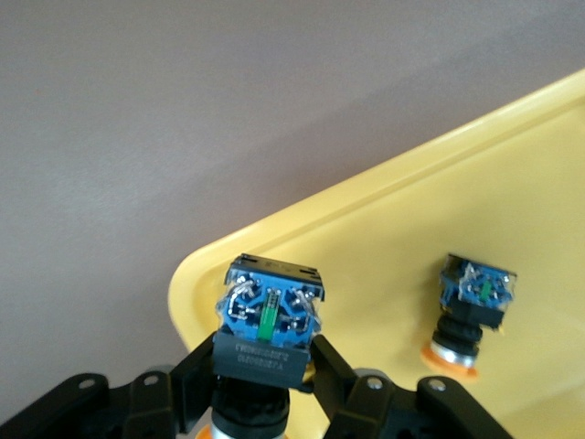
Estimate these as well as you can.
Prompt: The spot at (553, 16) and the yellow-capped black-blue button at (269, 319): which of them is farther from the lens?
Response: spot at (553, 16)

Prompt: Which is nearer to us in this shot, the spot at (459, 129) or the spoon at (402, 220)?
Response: No spoon in this image

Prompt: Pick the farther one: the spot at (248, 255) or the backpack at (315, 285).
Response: No backpack in view

